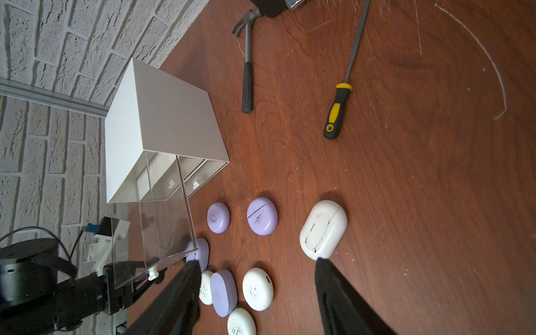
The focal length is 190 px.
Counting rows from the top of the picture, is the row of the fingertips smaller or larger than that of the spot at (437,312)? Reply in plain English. The row number is smaller for the fingertips.
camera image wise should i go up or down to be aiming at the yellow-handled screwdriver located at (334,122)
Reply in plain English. Shift up.
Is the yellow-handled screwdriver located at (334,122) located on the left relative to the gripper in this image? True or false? false
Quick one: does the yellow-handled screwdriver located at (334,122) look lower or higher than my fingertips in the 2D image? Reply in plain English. In the 2D image, the yellow-handled screwdriver located at (334,122) appears higher than the fingertips.
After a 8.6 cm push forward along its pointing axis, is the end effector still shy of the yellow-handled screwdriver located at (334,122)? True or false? true
